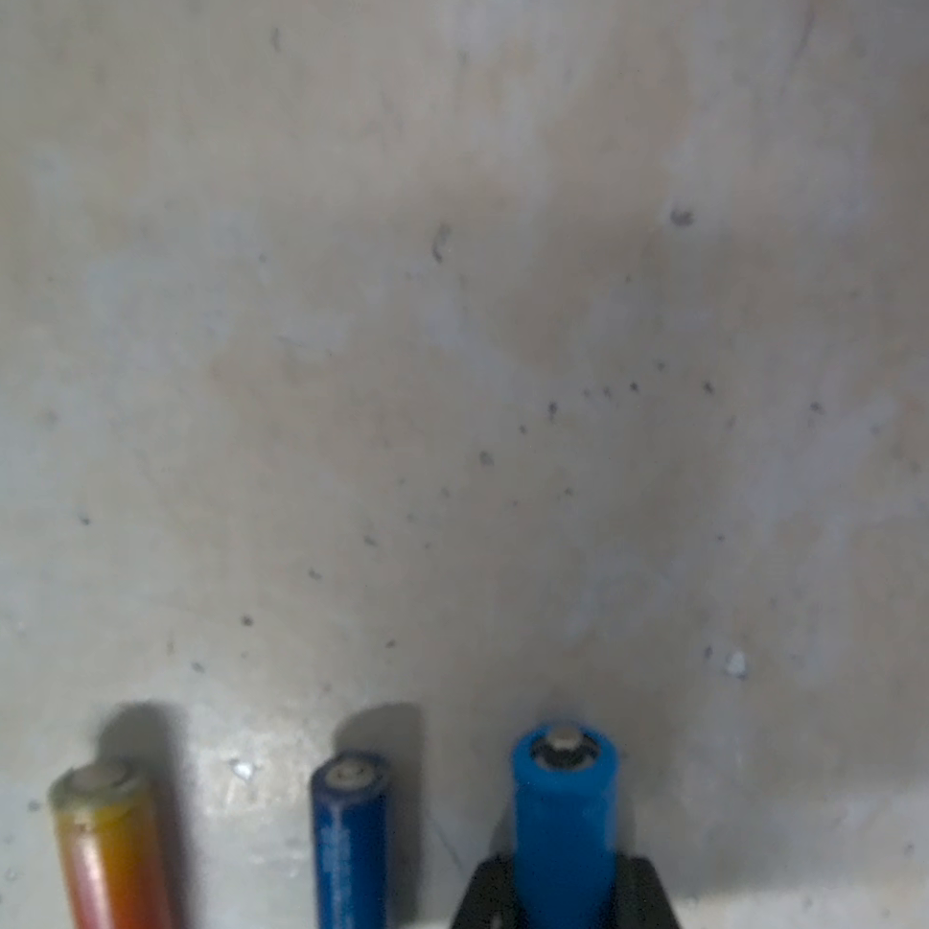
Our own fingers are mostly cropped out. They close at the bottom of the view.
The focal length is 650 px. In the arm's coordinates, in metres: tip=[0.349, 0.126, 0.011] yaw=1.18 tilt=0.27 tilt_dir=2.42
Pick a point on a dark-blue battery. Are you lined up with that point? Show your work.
Dark-blue battery: pixel (349, 914)
Spot straight below the gripper: (537, 900)
Offset right in the image ≈ -0.025 m
Offset up in the image ≈ 0.007 m, ignoring height (the point only appears below the landing spot because of the viewpoint)
Image right, in the arm's axes = (cos(yaw), sin(yaw)) = (cos(1.18), sin(1.18)) = (0.381, 0.925)
Image up, in the arm's axes = (-sin(yaw), cos(yaw)) = (-0.925, 0.381)
Move = offset right * image right + offset up * image up = -0.025 * (0.381, 0.925) + 0.007 * (-0.925, 0.381) = (-0.016, -0.020) m
New position = tip + move = (0.349, 0.126) + (-0.016, -0.020) = (0.333, 0.106) m
Distance to move = sqrt((-0.016)^2 + (-0.020)^2) = 0.026 m
Lined up (within 0.02 m)? 0.026 >= 0.02, so no
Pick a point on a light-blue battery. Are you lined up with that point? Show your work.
Light-blue battery: pixel (561, 923)
Spot straight below the gripper: (537, 900)
Offset right in the image ≈ 0.002 m
Offset up in the image ≈ 0.008 m, ignoring height (the point only appears below the landing spot because of the viewpoint)
Image right, in the arm's axes = (cos(yaw), sin(yaw)) = (cos(1.18), sin(1.18)) = (0.381, 0.925)
Image up, in the arm's axes = (-sin(yaw), cos(yaw)) = (-0.925, 0.381)
Move = offset right * image right + offset up * image up = 0.002 * (0.381, 0.925) + 0.008 * (-0.925, 0.381) = (-0.007, 0.005) m
New position = tip + move = (0.349, 0.126) + (-0.007, 0.005) = (0.342, 0.131) m
Distance to move = sqrt((-0.007)^2 + 0.005^2) = 0.009 m
Lined up (within 0.02 m)? 0.009 < 0.02, so yes
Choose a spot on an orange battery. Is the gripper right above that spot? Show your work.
Orange battery: pixel (120, 923)
Spot straight below the gripper: (537, 900)
Offset right in the image ≈ -0.053 m
Offset up in the image ≈ 0.007 m, ignoring height (the point only appears below the landing spot because of the viewpoint)
Image right, in the arm's axes = (cos(yaw), sin(yaw)) = (cos(1.18), sin(1.18)) = (0.381, 0.925)
Image up, in the arm's axes = (-sin(yaw), cos(yaw)) = (-0.925, 0.381)
Move = offset right * image right + offset up * image up = -0.053 * (0.381, 0.925) + 0.007 * (-0.925, 0.381) = (-0.027, -0.046) m
New position = tip + move = (0.349, 0.126) + (-0.027, -0.046) = (0.322, 0.080) m
Distance to move = sqrt((-0.027)^2 + (-0.046)^2) = 0.053 m
Lined up (within 0.02 m)? 0.053 >= 0.02, so no
